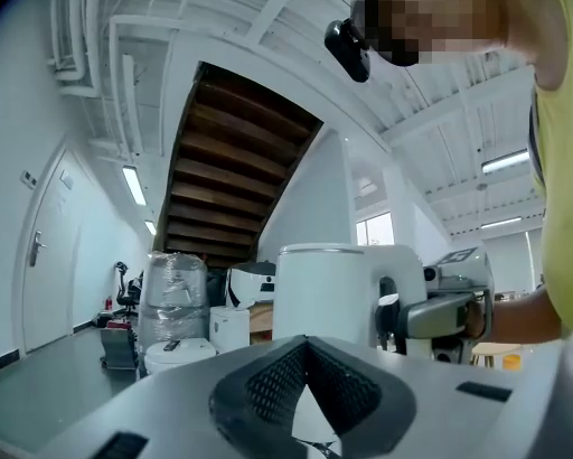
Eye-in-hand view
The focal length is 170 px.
### farther from camera: the point at (163, 279) than the point at (419, 130)?
No

### What's the camera depth reading for the point at (208, 174)? (Unit: cm) Round it. Spell it out.
One hundred seventy-one centimetres

### Tell me the distance from the viewpoint to the point at (219, 149). (Unit: cm) Round it. Spell it out.
One hundred sixty centimetres

### how much further is the point at (426, 198) than the point at (238, 138) from the cam
(Unit: cm) Round it. Spell it out.
One hundred seven centimetres

### What's the 3D distance the point at (426, 198) to the point at (163, 279)? (Unit: cm) Round it. Spell it out.
Four hundred thirteen centimetres

### Give the 3D distance separating the point at (219, 149) and the point at (419, 130). (Unit: cm) Round it. Spell it out.
Two hundred six centimetres

### The point at (247, 198) from the point at (238, 138), distance? (Unit: cm) Round it. Spell it out.
Seventy-four centimetres

